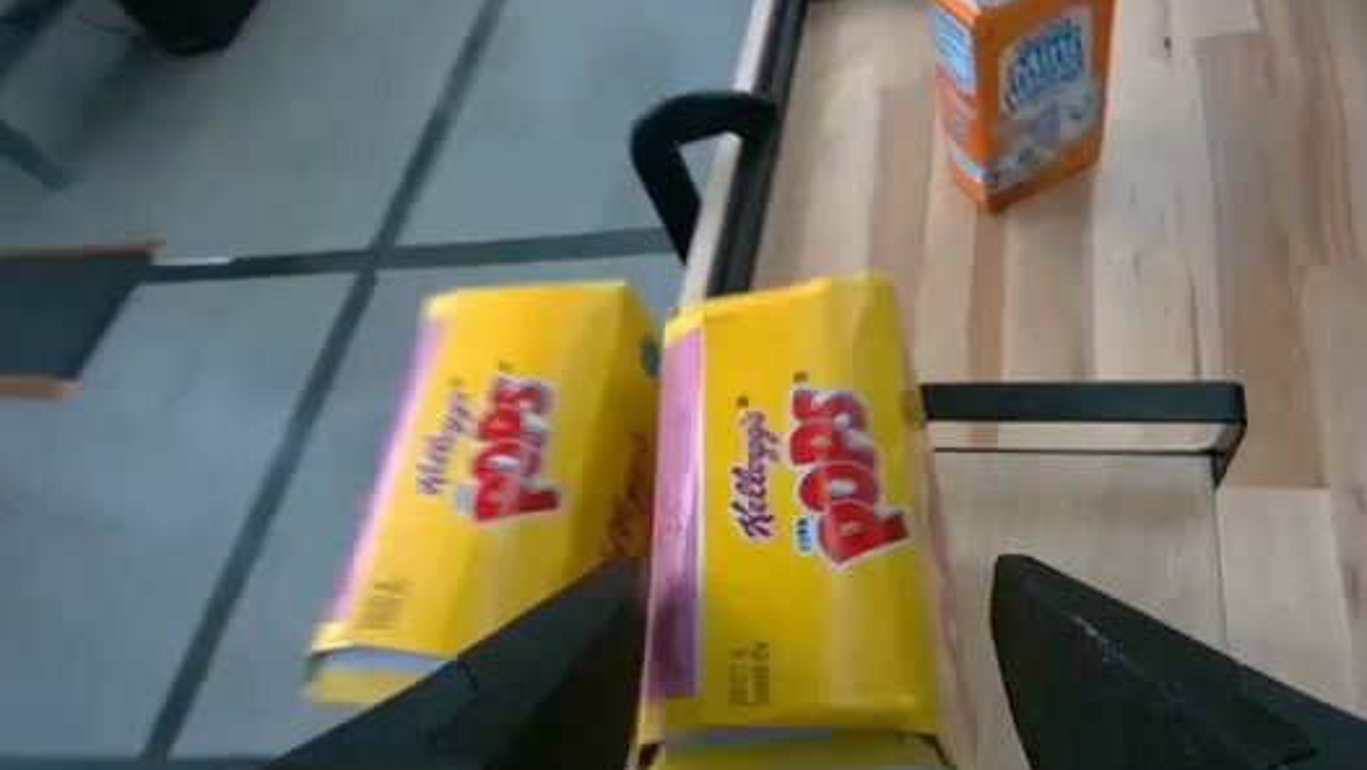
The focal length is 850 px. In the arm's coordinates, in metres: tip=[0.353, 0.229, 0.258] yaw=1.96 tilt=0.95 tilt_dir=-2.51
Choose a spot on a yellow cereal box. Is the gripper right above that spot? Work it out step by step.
Yellow cereal box: at (804, 714)
Where the gripper would land: (831, 596)
Error right in the picture ≈ -0.003 m
Error up in the picture ≈ -0.016 m
Picture right, in the arm's axes = (cos(yaw), sin(yaw)) = (cos(1.96), sin(1.96)) = (-0.379, 0.925)
Picture up, in the arm's axes = (-sin(yaw), cos(yaw)) = (-0.925, -0.379)
Move = error right × picture right + error up × picture up = -0.003 × (-0.379, 0.925) + (-0.016) × (-0.925, -0.379) = (0.016, 0.003) m
New position = tip + move = (0.353, 0.229) + (0.016, 0.003) = (0.369, 0.232) m
Length of the move = √(0.016² + 0.003²) = 0.016 m
Lined up (within 0.02 m)? 0.016 < 0.02, so yes
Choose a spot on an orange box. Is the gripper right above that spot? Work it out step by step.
Orange box: at (1022, 24)
Where the gripper would land: (831, 596)
Error right in the picture ≈ 0.068 m
Error up in the picture ≈ 0.321 m
Picture right, in the arm's axes = (cos(yaw), sin(yaw)) = (cos(1.96), sin(1.96)) = (-0.379, 0.925)
Picture up, in the arm's axes = (-sin(yaw), cos(yaw)) = (-0.925, -0.379)
Move = error right × picture right + error up × picture up = 0.068 × (-0.379, 0.925) + 0.321 × (-0.925, -0.379) = (-0.323, -0.059) m
New position = tip + move = (0.353, 0.229) + (-0.323, -0.059) = (0.030, 0.170) m
Length of the move = √((-0.323)² + (-0.059)²) = 0.328 m
Lined up (within 0.02 m)? 0.328 ≥ 0.02, so no
